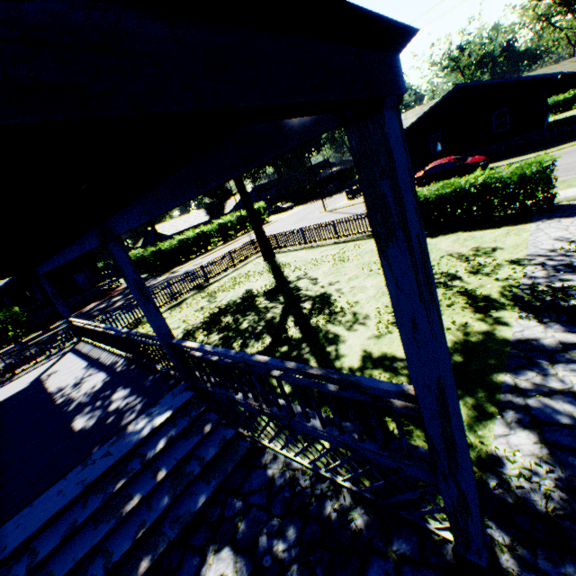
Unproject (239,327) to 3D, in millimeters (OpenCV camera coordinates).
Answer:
(-1763, 1434, 10547)

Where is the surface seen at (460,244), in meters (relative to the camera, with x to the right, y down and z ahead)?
(6.21, -1.57, 10.38)

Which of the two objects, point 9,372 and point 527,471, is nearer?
point 527,471

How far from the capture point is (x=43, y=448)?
5.72 metres

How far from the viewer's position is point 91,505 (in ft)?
13.5

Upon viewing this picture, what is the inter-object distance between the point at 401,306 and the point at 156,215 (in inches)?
127

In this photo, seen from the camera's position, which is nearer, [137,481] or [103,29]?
[103,29]

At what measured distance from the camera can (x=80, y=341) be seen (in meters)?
12.7

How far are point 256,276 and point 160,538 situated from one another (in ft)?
43.1

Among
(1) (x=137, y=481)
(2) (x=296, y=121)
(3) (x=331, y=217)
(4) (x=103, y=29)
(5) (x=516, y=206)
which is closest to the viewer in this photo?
(4) (x=103, y=29)

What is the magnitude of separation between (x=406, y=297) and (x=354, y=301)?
292 inches

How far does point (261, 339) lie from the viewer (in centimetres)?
892

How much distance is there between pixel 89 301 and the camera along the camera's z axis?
1286 inches

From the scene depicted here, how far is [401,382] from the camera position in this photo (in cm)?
539

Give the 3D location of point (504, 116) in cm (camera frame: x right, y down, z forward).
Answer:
(2337, -1851, 3109)

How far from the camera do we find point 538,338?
5.18 meters

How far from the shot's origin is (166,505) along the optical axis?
4.14 m

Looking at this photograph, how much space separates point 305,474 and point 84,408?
219 inches

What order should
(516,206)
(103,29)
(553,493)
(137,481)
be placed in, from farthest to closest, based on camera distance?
1. (516,206)
2. (137,481)
3. (553,493)
4. (103,29)

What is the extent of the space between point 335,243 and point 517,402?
1361 centimetres

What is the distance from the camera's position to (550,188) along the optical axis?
10008 millimetres

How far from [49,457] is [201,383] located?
3057 millimetres

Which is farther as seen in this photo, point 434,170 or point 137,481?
point 434,170
